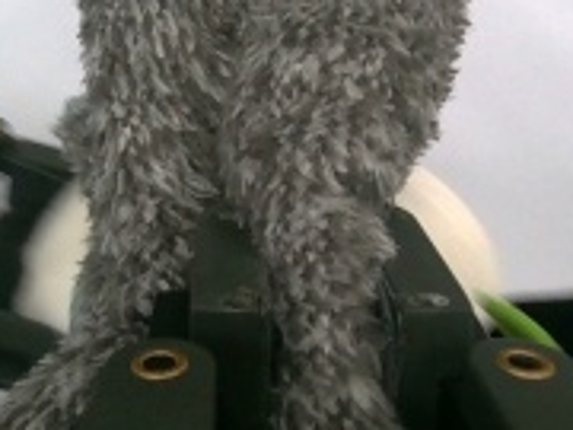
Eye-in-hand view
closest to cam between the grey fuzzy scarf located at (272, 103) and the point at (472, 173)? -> the grey fuzzy scarf located at (272, 103)
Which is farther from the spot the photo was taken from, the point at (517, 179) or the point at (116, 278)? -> the point at (517, 179)
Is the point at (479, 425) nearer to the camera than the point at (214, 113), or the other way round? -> the point at (479, 425)
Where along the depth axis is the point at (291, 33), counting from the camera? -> 0.096 m
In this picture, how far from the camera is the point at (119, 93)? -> 0.097 m
